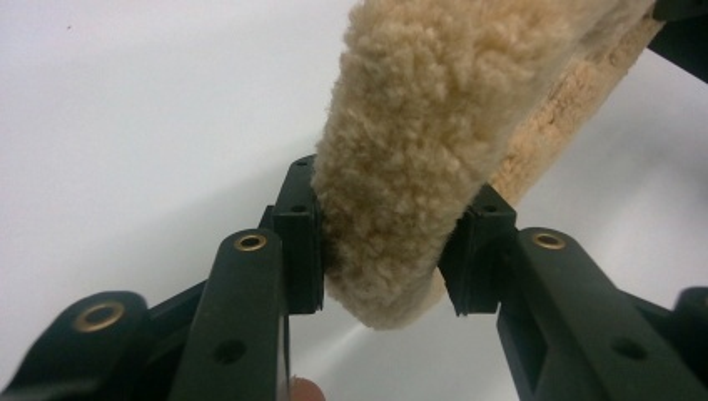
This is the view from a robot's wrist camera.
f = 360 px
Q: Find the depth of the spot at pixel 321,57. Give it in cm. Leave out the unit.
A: 28.2
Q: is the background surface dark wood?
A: no, it's plain white
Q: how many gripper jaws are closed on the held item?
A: two jaws
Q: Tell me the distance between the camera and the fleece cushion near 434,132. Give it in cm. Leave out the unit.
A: 7.3
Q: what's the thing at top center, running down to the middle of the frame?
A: It's a beige, fluffy fleece-like item.
